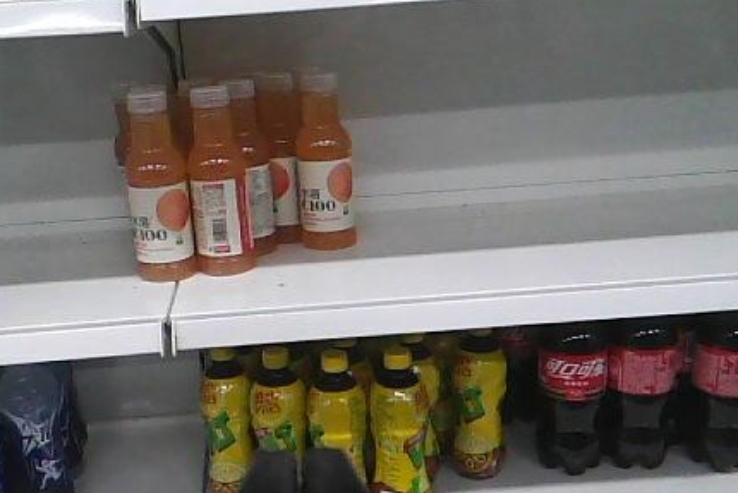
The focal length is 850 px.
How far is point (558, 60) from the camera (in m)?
1.079
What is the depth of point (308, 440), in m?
0.982
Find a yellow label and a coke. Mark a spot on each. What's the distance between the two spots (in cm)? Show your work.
Yellow label: pixel (275, 404), depth ≈ 94.8 cm
Coke: pixel (574, 347), depth ≈ 99.1 cm
Gap across the image ≈ 35.3 cm
Depth gap = 99.1 − 94.8 = 4.3 cm
Distance = √(gap across the image² + depth gap²) = √(35.3² + 4.3²) = 35.6 cm
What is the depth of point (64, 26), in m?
0.703
